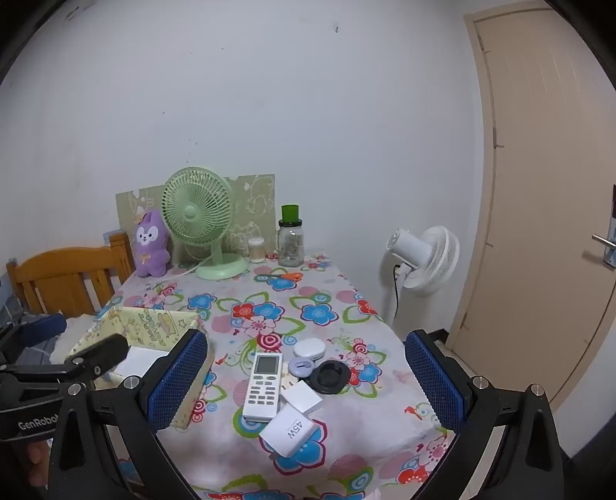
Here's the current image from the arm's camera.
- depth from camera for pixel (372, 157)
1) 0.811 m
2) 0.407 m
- 1) 0.811 m
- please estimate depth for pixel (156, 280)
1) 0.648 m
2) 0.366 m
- 1) 0.648 m
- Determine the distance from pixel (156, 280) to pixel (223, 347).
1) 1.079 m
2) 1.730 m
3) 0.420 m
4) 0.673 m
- 3) 0.420 m
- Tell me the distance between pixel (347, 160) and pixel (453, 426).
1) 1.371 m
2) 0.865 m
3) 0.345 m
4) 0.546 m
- 2) 0.865 m
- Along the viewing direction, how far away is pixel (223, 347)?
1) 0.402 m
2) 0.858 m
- 1) 0.402 m
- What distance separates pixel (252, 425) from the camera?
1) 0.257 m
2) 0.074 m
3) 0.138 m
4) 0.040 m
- 1) 0.257 m
